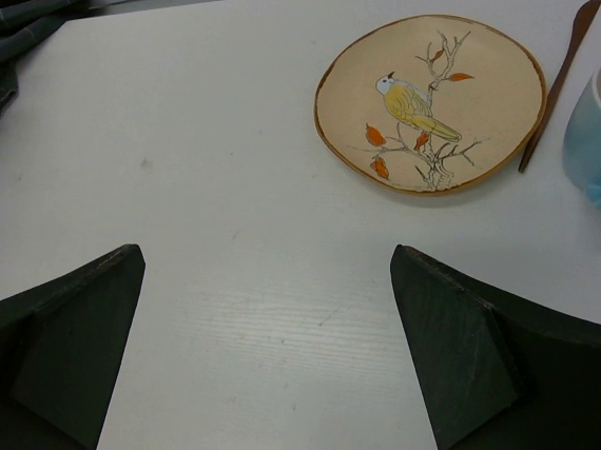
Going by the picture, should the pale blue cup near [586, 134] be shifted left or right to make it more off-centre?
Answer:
right
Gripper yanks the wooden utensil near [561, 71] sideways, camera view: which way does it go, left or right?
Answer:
left
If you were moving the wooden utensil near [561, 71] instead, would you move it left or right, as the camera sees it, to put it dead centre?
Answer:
left
